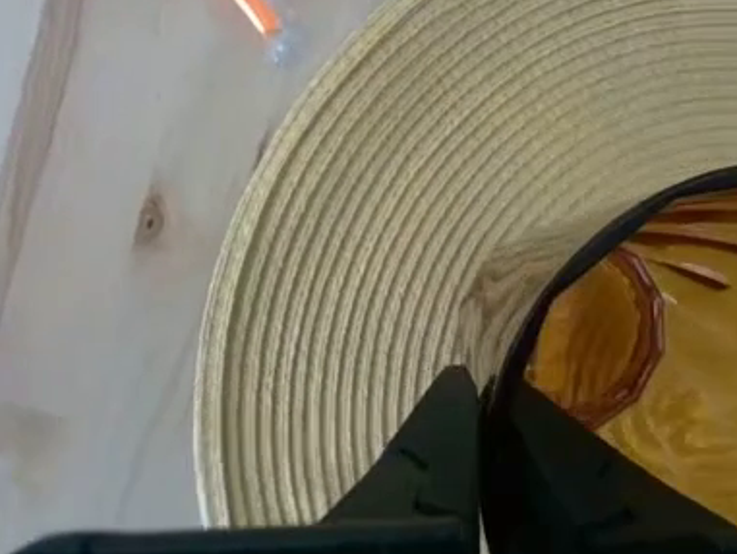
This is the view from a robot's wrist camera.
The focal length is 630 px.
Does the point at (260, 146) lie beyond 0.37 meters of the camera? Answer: no
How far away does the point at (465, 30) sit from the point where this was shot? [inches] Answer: 8.0 inches
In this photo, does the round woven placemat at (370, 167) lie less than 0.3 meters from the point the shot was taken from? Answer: yes
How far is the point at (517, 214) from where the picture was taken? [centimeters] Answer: 20.5 centimeters
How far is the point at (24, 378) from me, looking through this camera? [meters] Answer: 0.206 meters
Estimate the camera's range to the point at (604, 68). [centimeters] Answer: 20.5 centimeters
